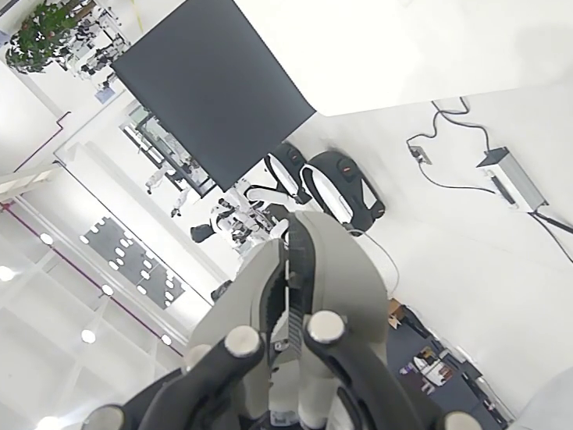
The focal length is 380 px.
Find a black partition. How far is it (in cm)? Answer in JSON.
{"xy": [209, 90], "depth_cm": 173.3}
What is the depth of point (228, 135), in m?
1.845
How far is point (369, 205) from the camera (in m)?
3.019
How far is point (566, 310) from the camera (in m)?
1.905
